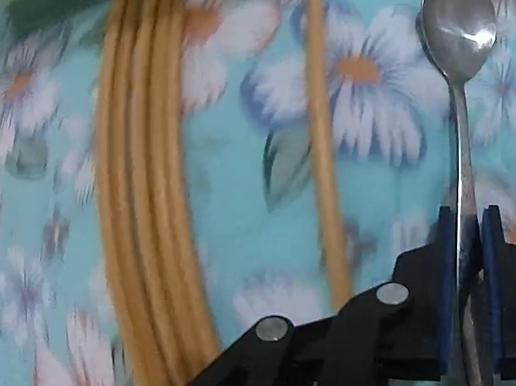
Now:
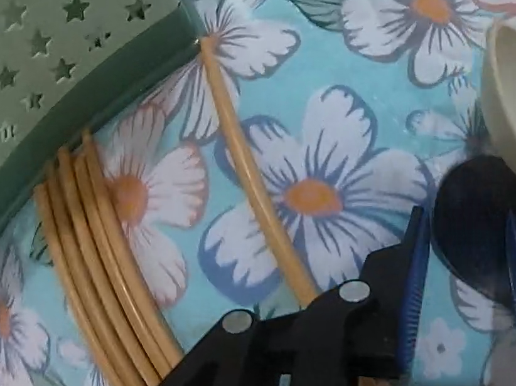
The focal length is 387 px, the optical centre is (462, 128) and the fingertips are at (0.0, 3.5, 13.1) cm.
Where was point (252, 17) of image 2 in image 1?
out of view
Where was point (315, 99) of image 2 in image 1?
[387, 12]
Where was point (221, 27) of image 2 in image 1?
out of view
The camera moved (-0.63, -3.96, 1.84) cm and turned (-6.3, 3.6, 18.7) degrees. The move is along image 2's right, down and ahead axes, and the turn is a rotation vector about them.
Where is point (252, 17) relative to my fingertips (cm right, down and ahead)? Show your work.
Same point in image 1: out of view, so can't triangulate
Estimated depth ≈ 12.6 cm
Right of the camera ≈ -7.9 cm
Down from the camera ≈ -4.2 cm
Offset = (right, down, depth) − fingertips = (-7.9, -4.2, 12.6) − (0.0, 3.5, 13.1) = (-7.9, -7.7, -0.5) cm
If I closed now, would that point be between the fingertips? no
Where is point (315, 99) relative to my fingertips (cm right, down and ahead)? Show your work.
Same point in image 1: (387, 12)
Lens distortion: small
With the camera's turn undone = (387, 12) rotated by (6.3, -3.6, -18.7) degrees = (316, -1)
Disparity in y = -1 − 99 = -100 px
Pixels from centre = -1 − 128 = -129 px
Depth = (focal length × move down − pixels from centre × move ahead) ÷ disparity = (387 × (-3.96) − (-129) × 1.84) ÷ (-100) = (-1532.52 − (-237.36)) ÷ (-100) = -1295.16 ÷ (-100) = 13.0 cm
Right of the camera ≈ -5.2 cm
Down from the camera ≈ -1.0 cm
Offset = (right, down, depth) − fingertips = (-5.2, -1.0, 13.0) − (0.0, 3.5, 13.1) = (-5.2, -4.5, -0.1) cm
If I closed now, would that point be between the fingertips? no
